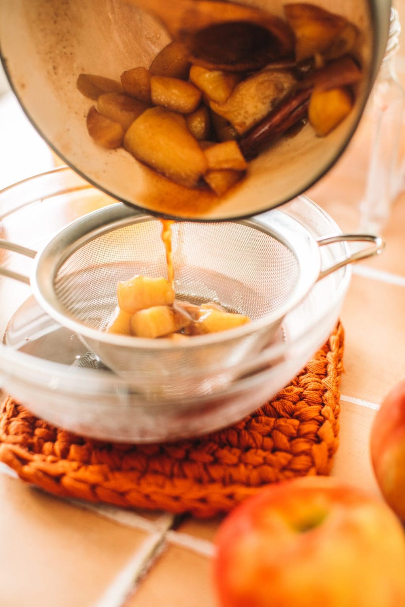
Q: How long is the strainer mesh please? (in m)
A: approximately 0.143 m
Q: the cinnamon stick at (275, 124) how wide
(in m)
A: approximately 0.012 m
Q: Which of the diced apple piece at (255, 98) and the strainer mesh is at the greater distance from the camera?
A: the strainer mesh
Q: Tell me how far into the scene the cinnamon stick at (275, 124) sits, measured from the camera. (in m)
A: approximately 0.443 m
